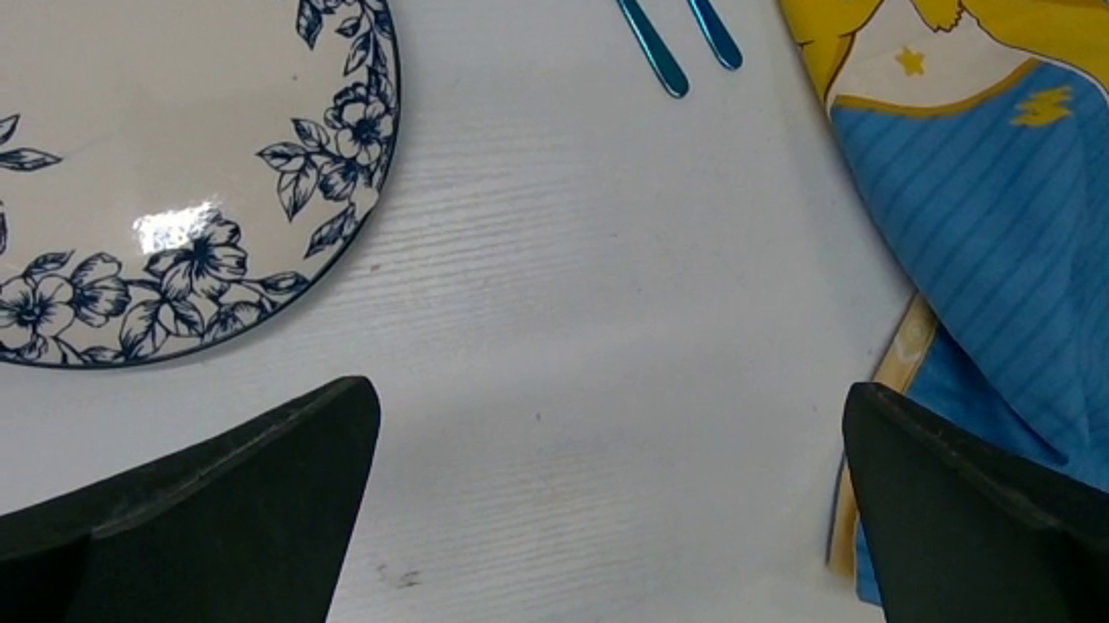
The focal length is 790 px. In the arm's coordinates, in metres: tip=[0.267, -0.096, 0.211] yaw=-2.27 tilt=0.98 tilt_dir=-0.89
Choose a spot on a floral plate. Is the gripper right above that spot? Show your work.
Floral plate: pixel (199, 65)
Spot straight below the gripper: (501, 378)
Offset right in the image: about -0.122 m
Offset up in the image: about 0.123 m
Image right, in the arm's axes = (cos(yaw), sin(yaw)) = (cos(-2.27), sin(-2.27)) = (-0.644, -0.765)
Image up, in the arm's axes = (-sin(yaw), cos(yaw)) = (0.765, -0.644)
Move = offset right * image right + offset up * image up = -0.122 * (-0.644, -0.765) + 0.123 * (0.765, -0.644) = (0.173, 0.014) m
Goal = tip + move = (0.267, -0.096) + (0.173, 0.014) = (0.440, -0.082) m
Distance to move = sqrt(0.173^2 + 0.014^2) = 0.174 m
Lined up (within 0.02 m)? 0.174 >= 0.02, so no
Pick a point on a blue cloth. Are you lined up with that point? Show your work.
Blue cloth: pixel (1099, 257)
Spot straight below the gripper: (501, 378)
Offset right in the image: about 0.302 m
Offset up in the image: about 0.062 m
Image right, in the arm's axes = (cos(yaw), sin(yaw)) = (cos(-2.27), sin(-2.27)) = (-0.644, -0.765)
Image up, in the arm's axes = (-sin(yaw), cos(yaw)) = (0.765, -0.644)
Move = offset right * image right + offset up * image up = 0.302 * (-0.644, -0.765) + 0.062 * (0.765, -0.644) = (-0.147, -0.271) m
Goal = tip + move = (0.267, -0.096) + (-0.147, -0.271) = (0.120, -0.367) m
Distance to move = sqrt((-0.147)^2 + (-0.271)^2) = 0.308 m
Lined up (within 0.02 m)? 0.308 >= 0.02, so no
